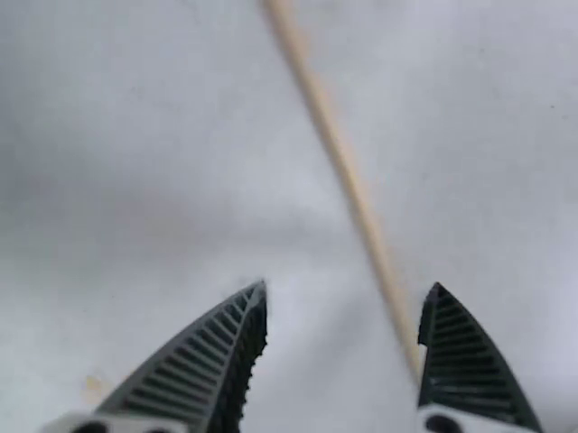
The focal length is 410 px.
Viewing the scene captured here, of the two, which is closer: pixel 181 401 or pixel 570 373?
pixel 181 401

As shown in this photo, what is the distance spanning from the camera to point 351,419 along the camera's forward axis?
0.18 meters

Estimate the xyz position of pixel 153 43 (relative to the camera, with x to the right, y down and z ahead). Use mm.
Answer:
(-46, -59, 139)

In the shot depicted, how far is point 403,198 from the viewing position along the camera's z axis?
0.15 m

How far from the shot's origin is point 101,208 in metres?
0.15

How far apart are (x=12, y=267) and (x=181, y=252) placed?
6.8 cm

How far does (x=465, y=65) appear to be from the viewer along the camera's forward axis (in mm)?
139

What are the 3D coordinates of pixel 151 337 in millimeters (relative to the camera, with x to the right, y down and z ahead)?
(-57, 50, 169)

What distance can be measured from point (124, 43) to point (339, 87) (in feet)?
0.24

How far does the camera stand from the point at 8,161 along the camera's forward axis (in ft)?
0.49

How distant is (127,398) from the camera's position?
0.271 feet

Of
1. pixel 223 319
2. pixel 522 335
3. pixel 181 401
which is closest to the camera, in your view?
pixel 181 401

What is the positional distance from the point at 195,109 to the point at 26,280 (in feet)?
0.32

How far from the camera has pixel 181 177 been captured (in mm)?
151

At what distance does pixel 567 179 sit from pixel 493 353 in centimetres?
9.2

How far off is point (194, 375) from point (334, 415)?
11.1 cm

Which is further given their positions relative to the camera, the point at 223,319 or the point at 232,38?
the point at 232,38

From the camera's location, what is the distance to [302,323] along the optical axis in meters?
0.17

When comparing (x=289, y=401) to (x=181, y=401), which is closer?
(x=181, y=401)

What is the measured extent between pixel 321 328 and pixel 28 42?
0.15 m

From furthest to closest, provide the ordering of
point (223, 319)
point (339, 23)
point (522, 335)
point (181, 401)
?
point (522, 335)
point (339, 23)
point (223, 319)
point (181, 401)

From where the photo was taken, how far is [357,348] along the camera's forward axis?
0.17 metres

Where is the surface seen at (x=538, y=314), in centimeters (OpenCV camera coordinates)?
(10.0, 3.9, 16.4)
